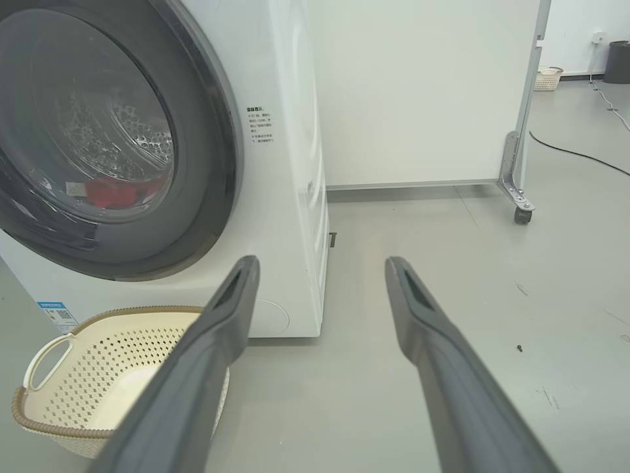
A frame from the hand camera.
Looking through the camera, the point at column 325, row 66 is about 98.4 centimetres away.
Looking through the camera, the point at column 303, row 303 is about 59.5 centimetres away.
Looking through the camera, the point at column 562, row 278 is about 73.9 centimetres away.
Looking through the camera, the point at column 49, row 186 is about 53.2 centimetres away.
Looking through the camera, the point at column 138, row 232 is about 54.0 centimetres away.
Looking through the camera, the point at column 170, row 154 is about 49.0 centimetres away.
